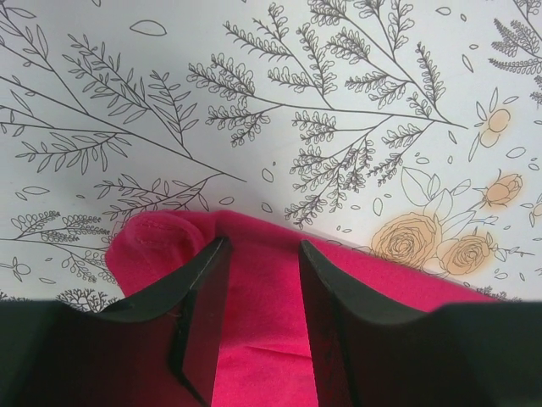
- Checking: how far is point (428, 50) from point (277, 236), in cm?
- About 9.7 cm, straight-line.
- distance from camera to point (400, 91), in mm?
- Around 134 mm.
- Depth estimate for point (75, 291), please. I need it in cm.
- 15.2 cm from the camera.
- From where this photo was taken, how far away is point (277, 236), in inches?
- 6.0 in from the camera.
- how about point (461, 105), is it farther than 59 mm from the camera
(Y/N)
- Y
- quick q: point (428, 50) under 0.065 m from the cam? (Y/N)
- N
